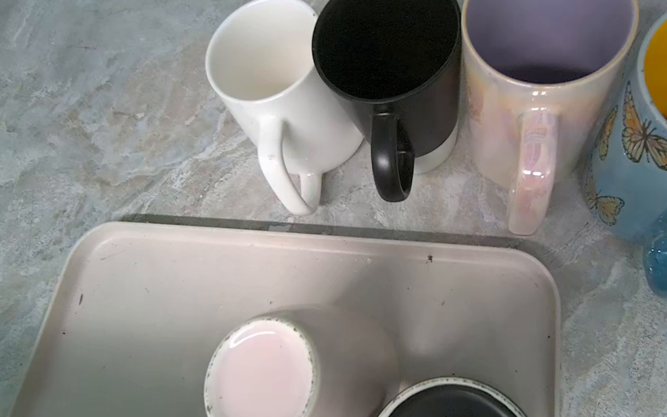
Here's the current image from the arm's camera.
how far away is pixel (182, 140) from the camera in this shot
39.5 cm
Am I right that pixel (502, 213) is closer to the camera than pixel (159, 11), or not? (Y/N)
Y
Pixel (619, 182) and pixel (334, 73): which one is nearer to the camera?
pixel (619, 182)
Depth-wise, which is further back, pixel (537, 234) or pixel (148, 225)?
pixel (148, 225)
